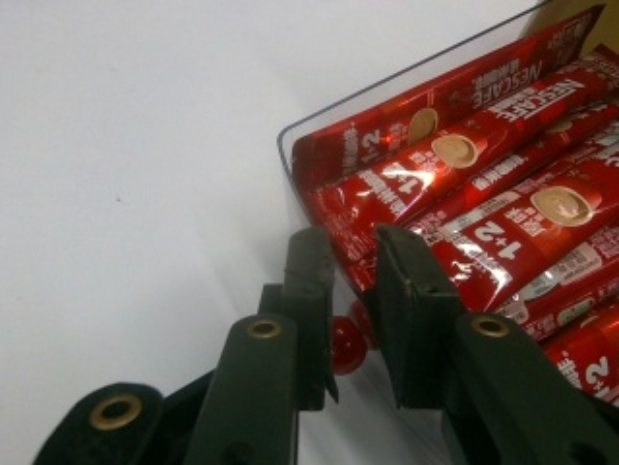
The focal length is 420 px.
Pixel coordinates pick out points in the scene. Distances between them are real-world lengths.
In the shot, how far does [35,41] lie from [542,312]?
0.280m

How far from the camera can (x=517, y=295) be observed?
114 millimetres

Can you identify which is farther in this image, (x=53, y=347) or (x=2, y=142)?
(x=2, y=142)

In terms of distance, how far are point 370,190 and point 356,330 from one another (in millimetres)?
53

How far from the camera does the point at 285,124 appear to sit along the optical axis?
0.223 m

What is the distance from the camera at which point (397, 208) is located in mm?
136

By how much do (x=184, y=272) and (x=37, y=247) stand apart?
0.059 metres

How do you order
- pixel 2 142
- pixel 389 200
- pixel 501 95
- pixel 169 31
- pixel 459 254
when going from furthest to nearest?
pixel 169 31 > pixel 2 142 > pixel 501 95 > pixel 389 200 > pixel 459 254

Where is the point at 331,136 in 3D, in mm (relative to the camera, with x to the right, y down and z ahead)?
(7, -31, 134)

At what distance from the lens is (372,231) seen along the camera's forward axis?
0.434ft

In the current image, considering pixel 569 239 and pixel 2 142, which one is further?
pixel 2 142

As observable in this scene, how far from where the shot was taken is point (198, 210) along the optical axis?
0.186m

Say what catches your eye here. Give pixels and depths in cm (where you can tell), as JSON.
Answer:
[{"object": "small red knob", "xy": [349, 343], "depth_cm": 10.1}, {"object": "clear drawer", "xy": [358, 146]}]

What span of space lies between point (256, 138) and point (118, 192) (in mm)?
71

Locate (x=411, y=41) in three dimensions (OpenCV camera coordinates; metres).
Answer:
(0.069, -0.129, 0.284)

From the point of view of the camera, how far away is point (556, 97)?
0.156 metres

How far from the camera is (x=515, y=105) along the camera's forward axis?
0.512 feet

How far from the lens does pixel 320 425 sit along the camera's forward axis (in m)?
0.145
